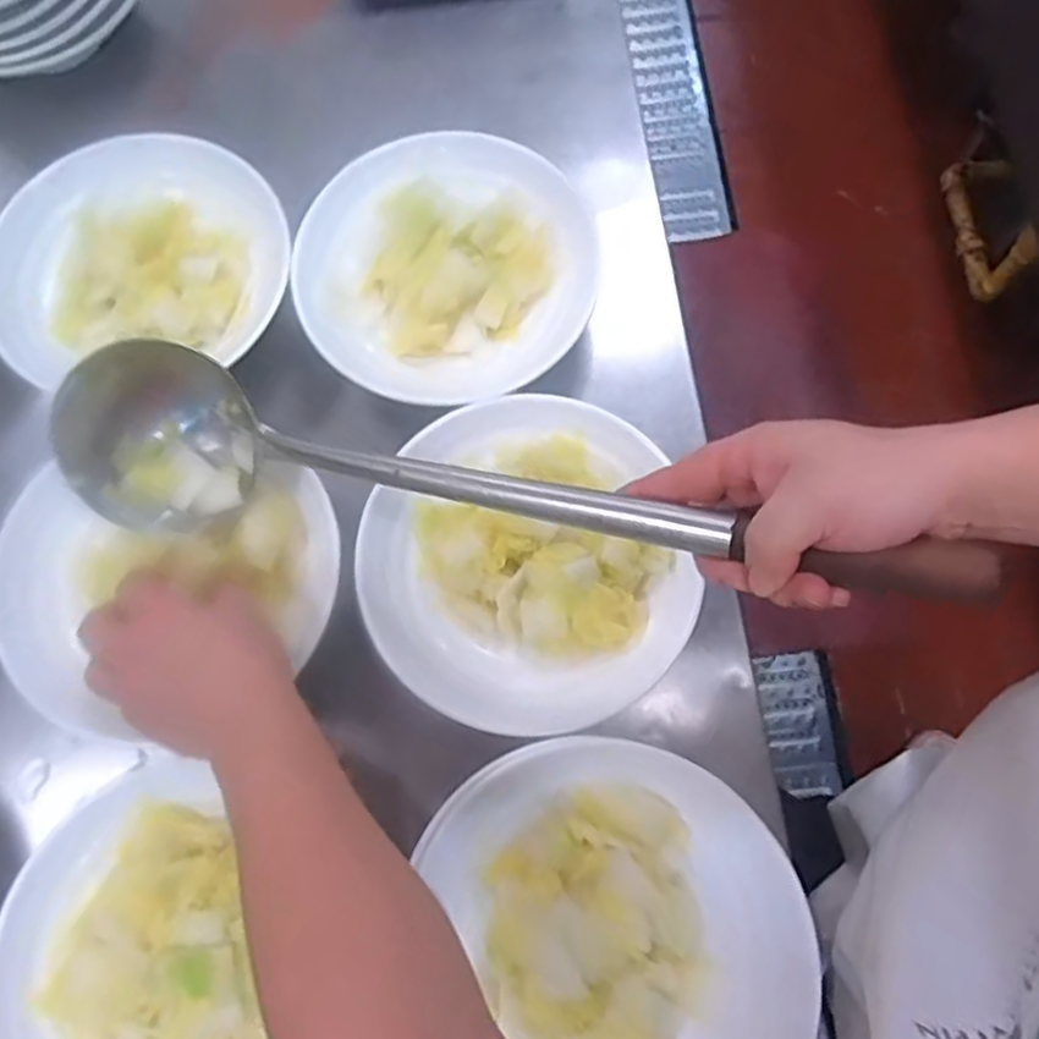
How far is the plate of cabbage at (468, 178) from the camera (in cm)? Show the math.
Opposite edges: (289, 268), (601, 268)
Physical size ≈ 23.5 cm
Apparent size = 601 - 289 = 312 px
Focal length ≈ 790 px
Distance from the camera = focal length · physical size / apparent size = 790 · 23.5 / 312 = 59.5 cm
